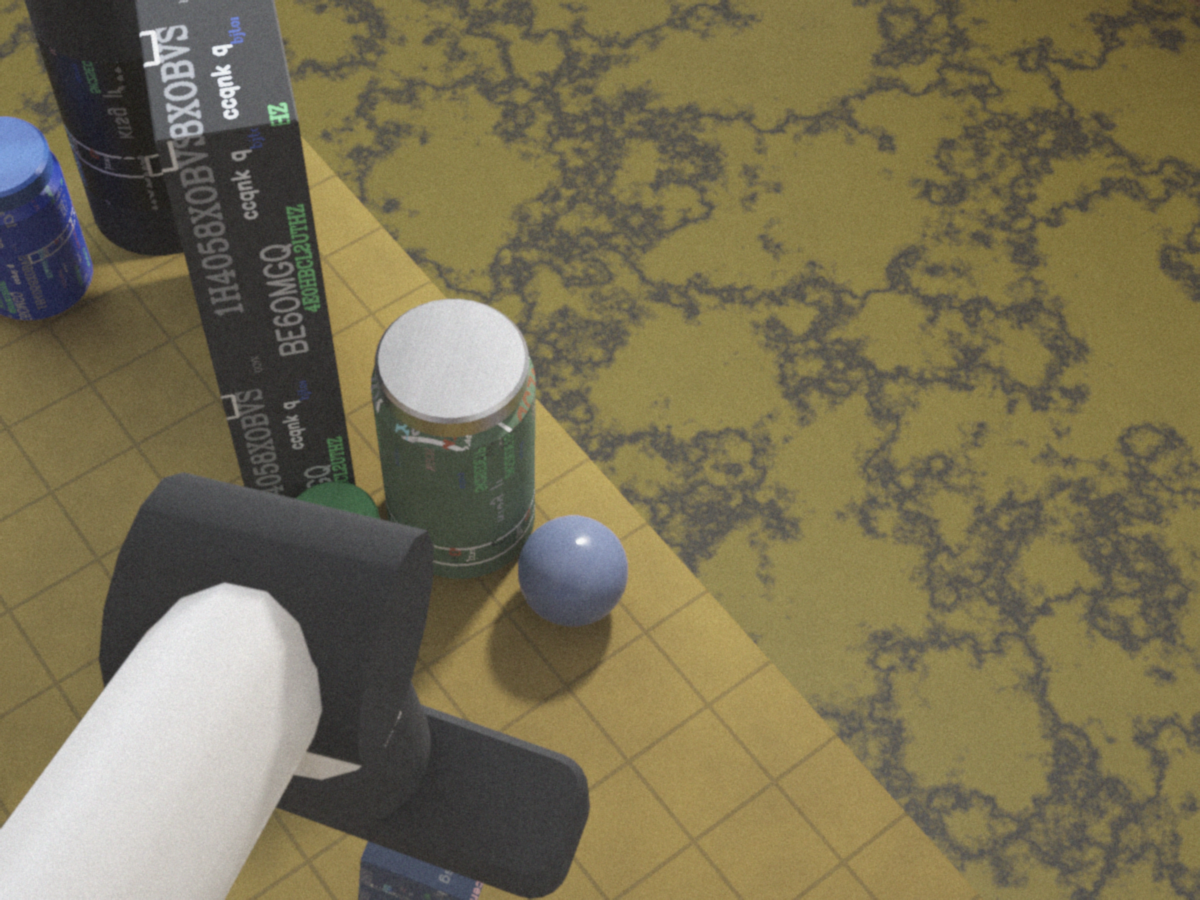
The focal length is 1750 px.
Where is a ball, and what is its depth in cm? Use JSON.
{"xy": [572, 571], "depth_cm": 86.2}
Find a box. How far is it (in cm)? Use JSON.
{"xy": [248, 233], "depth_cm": 72.3}
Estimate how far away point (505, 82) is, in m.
2.09
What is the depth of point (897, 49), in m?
2.15
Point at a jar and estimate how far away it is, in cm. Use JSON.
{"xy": [457, 432], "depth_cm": 80.2}
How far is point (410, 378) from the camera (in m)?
0.81
